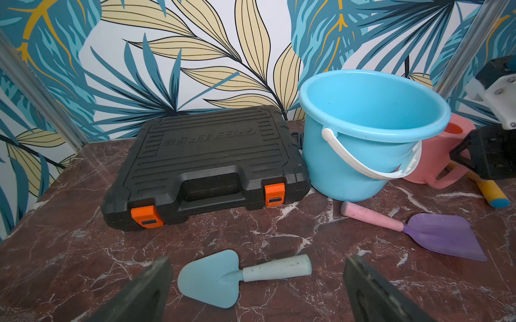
Suppose the image is cut in two down the middle and only the right piece is saved. Is the blue bucket at pixel <373, 113> in the saved piece?

yes

Should the camera pan left to bring the blue bucket at pixel <373, 113> to the centre of the shot?

no

